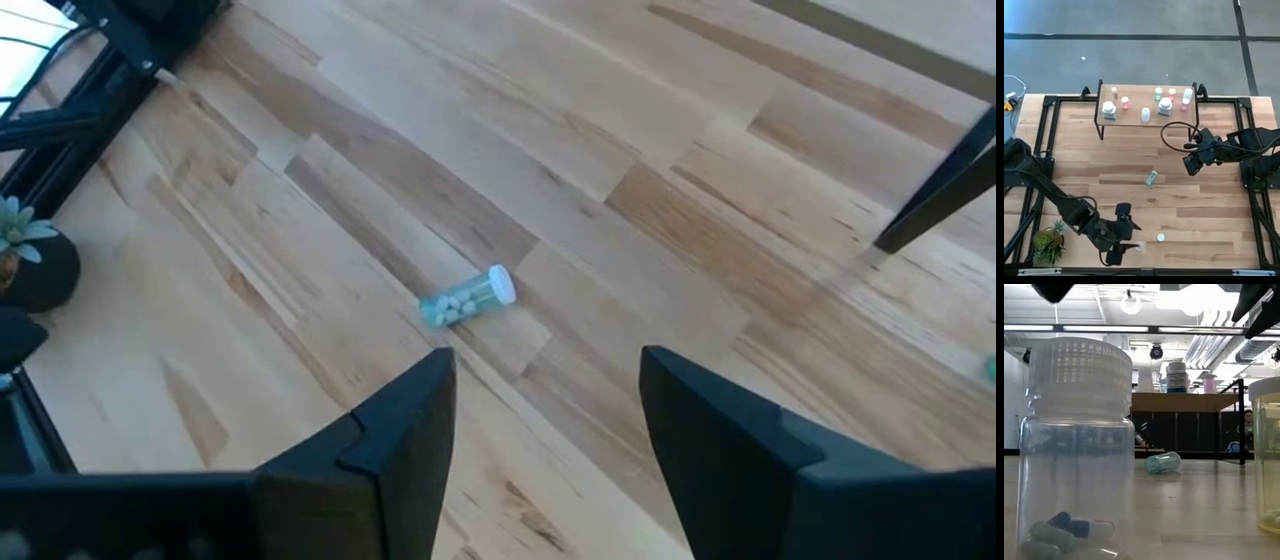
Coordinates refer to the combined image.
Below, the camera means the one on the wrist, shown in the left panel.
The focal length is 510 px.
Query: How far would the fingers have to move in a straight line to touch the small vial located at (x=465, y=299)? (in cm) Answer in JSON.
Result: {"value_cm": 23.4}
